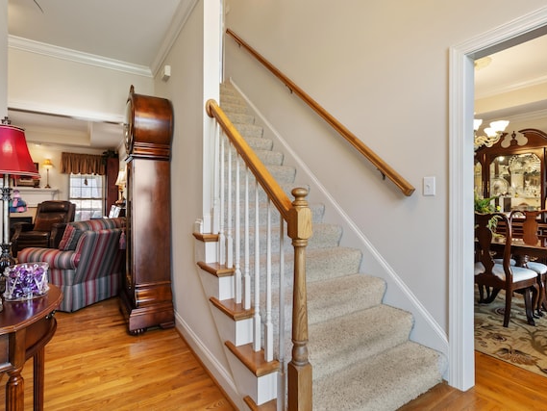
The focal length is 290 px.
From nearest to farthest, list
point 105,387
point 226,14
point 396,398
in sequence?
point 396,398
point 105,387
point 226,14

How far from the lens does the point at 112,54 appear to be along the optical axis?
130 inches

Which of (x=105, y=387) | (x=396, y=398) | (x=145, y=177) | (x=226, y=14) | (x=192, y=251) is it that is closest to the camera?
(x=396, y=398)

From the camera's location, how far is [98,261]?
3.34 meters

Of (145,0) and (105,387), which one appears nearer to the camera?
(105,387)

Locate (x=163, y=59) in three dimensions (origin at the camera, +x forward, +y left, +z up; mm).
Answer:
(3162, 1161, 1553)

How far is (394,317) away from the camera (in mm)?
1988

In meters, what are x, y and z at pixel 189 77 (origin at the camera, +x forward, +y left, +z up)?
(2.40, 0.67, 1.03)

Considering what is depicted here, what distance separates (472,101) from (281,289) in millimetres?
1633

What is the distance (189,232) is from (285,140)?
1.59m

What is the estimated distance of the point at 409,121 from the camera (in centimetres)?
208

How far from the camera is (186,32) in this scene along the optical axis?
2.48 m

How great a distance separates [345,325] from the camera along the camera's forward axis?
1828 mm

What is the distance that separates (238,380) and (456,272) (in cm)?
142

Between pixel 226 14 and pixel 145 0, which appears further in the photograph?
pixel 226 14

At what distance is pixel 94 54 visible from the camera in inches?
131

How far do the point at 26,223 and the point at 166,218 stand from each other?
549cm

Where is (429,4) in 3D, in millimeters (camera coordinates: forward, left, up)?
(1965, -1052, 1354)

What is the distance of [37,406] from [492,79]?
5621 millimetres

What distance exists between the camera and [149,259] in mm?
2705

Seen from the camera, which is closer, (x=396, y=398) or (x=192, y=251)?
(x=396, y=398)

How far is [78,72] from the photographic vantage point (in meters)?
3.36

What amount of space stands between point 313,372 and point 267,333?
0.38 metres
